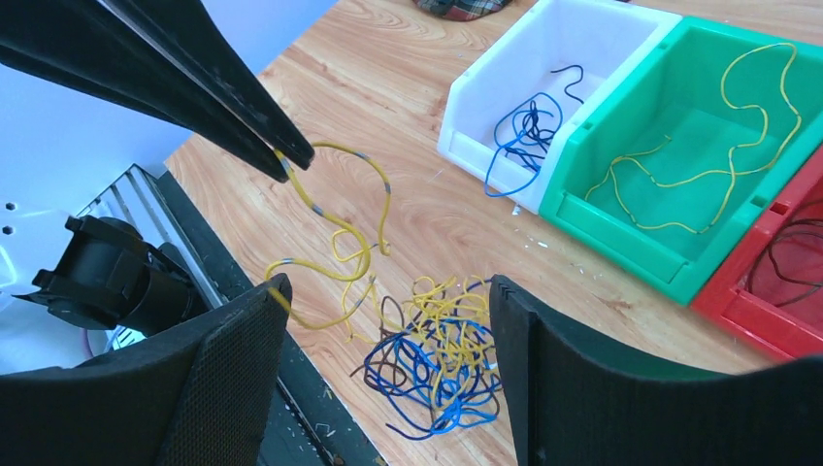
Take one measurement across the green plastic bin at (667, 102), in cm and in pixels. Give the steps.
Real size ≈ 18.3 cm
Edges: (601, 253), (778, 38)
Apparent size = √((778 − 601)² + (253 − 38)²) = 278 px
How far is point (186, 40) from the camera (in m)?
0.079
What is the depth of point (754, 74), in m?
0.299
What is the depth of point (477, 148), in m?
0.369
